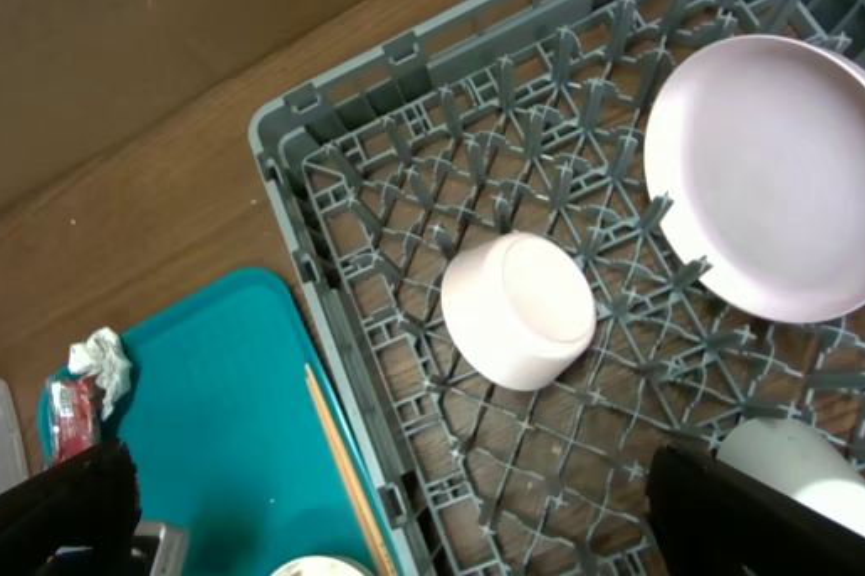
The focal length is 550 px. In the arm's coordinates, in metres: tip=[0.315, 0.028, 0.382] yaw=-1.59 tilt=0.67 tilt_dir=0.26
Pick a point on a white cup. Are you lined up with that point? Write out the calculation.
White cup: at (519, 306)
Going straight down, the gripper lands at: (493, 405)
Error right in the picture ≈ 0.025 m
Error up in the picture ≈ 0.068 m
Picture right, in the arm's axes = (cos(yaw), sin(yaw)) = (cos(-1.59), sin(-1.59)) = (-0.019, -1.000)
Picture up, in the arm's axes = (-sin(yaw), cos(yaw)) = (1.000, -0.019)
Move = error right × picture right + error up × picture up = 0.025 × (-0.019, -1.000) + 0.068 × (1.000, -0.019) = (0.068, -0.026) m
New position = tip + move = (0.315, 0.028) + (0.068, -0.026) = (0.383, 0.002) m
Length of the move = √(0.068² + (-0.026)²) = 0.073 m
Lined up (within 0.02 m)? 0.073 ≥ 0.02, so no
